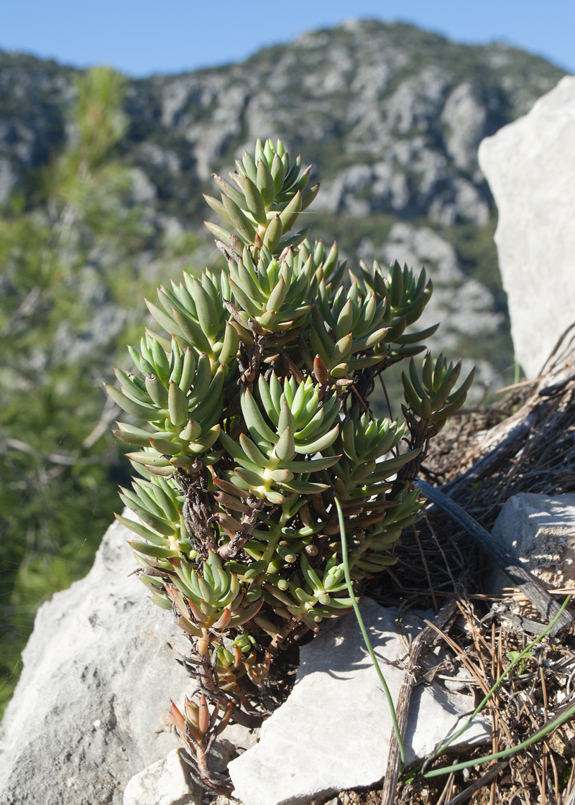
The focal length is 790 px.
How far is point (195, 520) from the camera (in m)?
0.188
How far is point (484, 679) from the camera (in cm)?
19.6
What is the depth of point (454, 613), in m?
0.217
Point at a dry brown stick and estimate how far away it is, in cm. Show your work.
Location: (499, 557)
Endpoints: (419, 478), (567, 624)
Size in pixels = sqrt((567 - 419)**2 + (624 - 478)**2) = 208 px
Physical size ~ 5.8 cm
Depth = focal length * physical size / size in pixels = 790 * 5.8 / 208 = 22.0 cm
